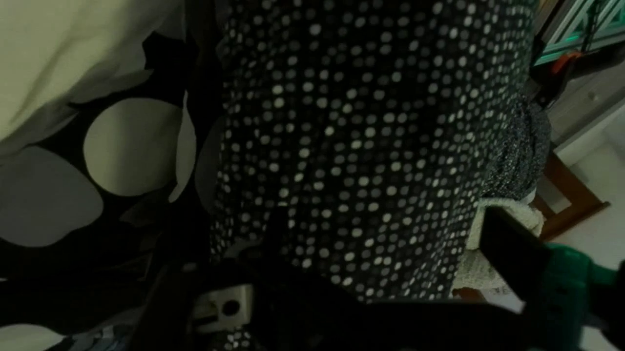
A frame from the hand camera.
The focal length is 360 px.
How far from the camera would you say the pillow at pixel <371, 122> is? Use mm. 166 mm
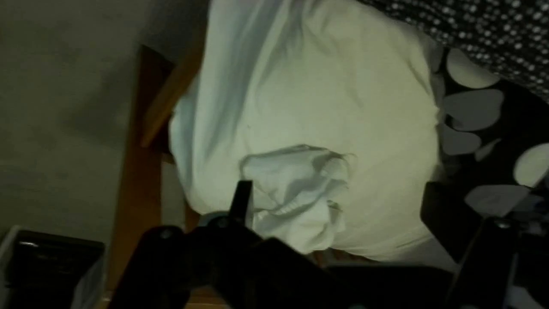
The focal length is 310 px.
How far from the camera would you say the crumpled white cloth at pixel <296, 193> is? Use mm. 486 mm
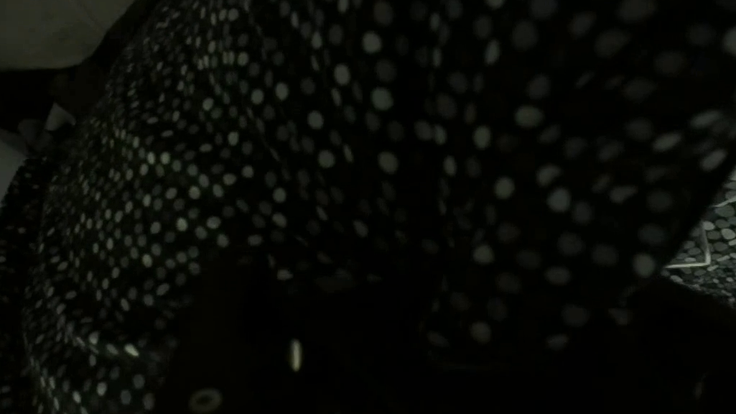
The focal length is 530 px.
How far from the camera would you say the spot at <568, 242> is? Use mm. 80 mm
